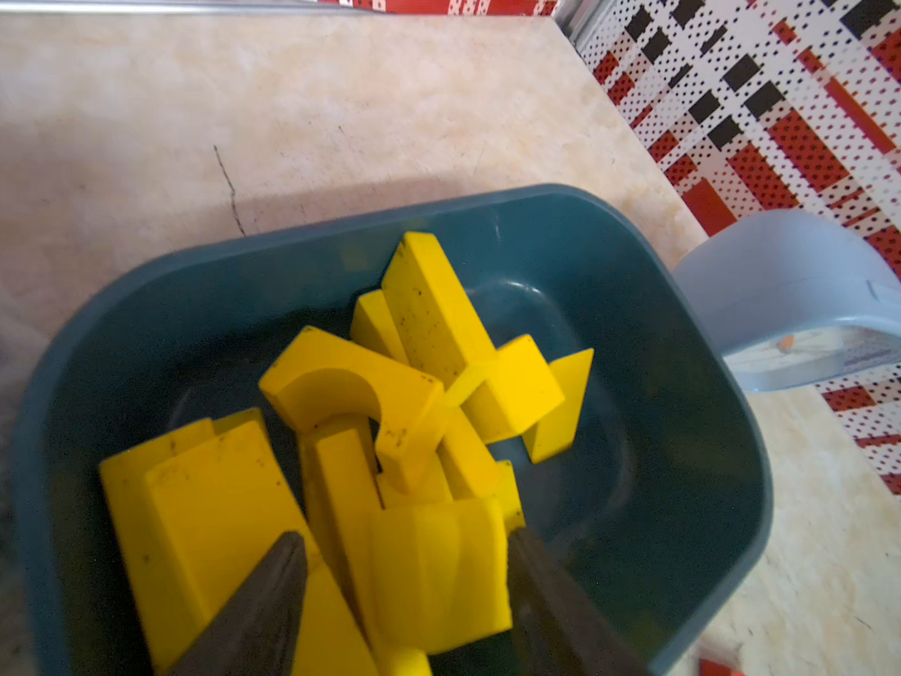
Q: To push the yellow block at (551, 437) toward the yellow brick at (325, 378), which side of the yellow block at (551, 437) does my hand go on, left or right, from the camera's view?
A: right
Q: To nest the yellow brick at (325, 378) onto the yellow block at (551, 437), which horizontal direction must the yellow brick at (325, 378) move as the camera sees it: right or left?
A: right
